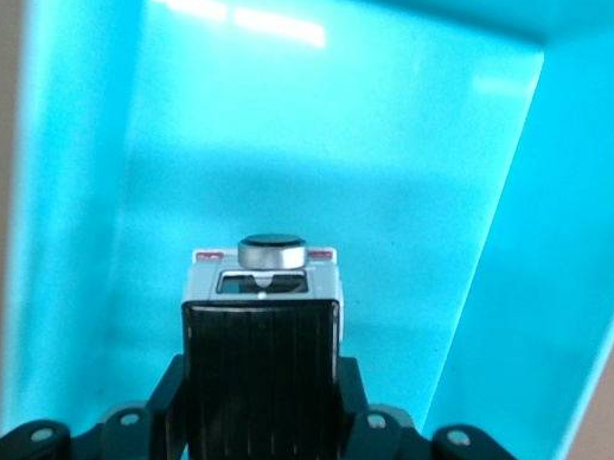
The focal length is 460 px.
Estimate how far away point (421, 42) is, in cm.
24.8
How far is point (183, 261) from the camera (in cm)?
26.3
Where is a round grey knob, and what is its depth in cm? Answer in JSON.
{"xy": [260, 250], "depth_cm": 13.6}
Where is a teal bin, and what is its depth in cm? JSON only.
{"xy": [441, 107], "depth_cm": 25.8}
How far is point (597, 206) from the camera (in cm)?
20.7
